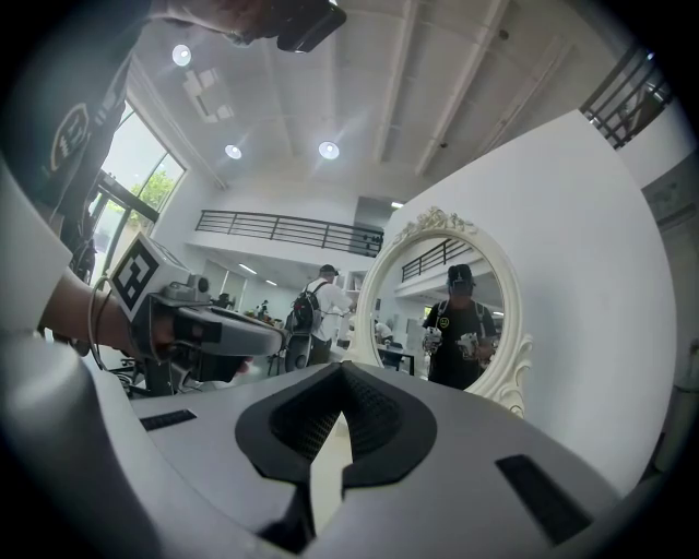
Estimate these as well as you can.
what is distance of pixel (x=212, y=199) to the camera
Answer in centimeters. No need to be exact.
453
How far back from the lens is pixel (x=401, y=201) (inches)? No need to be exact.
194
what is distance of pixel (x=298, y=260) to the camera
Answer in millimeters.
4347
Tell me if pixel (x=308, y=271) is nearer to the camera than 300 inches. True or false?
true
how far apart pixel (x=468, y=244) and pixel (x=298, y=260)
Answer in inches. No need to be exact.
167
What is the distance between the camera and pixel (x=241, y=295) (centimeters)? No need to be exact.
568
